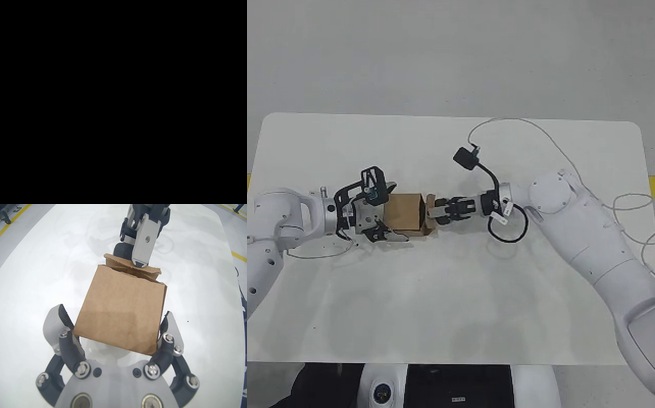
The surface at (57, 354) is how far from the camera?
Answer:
7.5 cm
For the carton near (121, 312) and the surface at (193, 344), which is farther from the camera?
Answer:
the surface at (193, 344)
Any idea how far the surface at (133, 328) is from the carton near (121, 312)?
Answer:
1.8 cm
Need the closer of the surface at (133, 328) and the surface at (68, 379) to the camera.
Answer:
the surface at (133, 328)
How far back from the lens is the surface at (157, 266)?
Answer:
21.6 cm
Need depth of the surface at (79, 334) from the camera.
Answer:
8.4 cm
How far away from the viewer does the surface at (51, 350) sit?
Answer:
14.3 cm
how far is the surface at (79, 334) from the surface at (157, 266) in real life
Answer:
22.0 cm
